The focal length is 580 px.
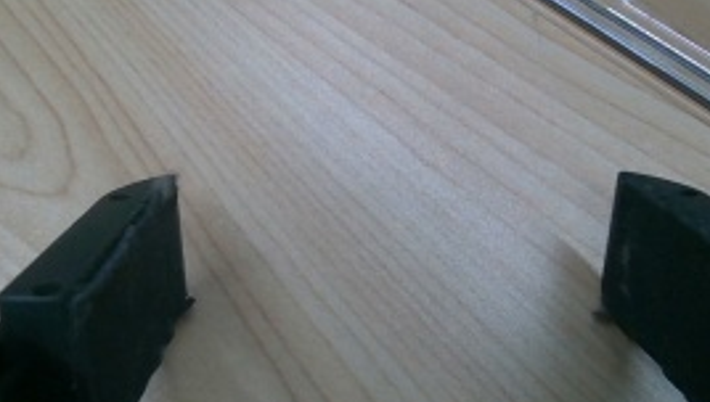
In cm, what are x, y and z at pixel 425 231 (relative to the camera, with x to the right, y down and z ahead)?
(1.3, 0.6, 10.9)

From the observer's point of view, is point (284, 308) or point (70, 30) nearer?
point (284, 308)

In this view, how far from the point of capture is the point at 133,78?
0.404 ft

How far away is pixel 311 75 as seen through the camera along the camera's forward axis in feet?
0.408

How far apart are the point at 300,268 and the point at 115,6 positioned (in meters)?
0.080

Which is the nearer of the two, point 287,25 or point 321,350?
point 321,350

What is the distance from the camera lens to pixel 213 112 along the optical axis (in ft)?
0.393

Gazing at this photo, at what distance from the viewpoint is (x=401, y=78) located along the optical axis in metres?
0.125

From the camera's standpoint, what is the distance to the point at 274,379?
9.7 centimetres

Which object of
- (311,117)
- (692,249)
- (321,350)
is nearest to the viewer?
(692,249)

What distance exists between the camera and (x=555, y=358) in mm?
99

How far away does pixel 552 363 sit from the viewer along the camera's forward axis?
9.9cm

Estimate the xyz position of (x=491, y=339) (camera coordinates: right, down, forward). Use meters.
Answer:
(0.023, 0.024, 0.100)

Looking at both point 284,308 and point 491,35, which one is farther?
point 491,35

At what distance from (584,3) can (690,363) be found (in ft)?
0.305

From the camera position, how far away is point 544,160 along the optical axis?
0.116 m

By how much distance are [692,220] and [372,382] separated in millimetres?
54

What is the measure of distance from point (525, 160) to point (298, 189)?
4.6 cm

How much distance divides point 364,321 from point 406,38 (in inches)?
2.58

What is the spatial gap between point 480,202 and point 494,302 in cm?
2.0

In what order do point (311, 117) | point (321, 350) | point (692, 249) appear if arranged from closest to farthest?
1. point (692, 249)
2. point (321, 350)
3. point (311, 117)

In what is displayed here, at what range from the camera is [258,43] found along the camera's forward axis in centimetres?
12.8

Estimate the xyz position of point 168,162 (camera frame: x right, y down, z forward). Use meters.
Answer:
(-0.037, -0.008, 0.114)
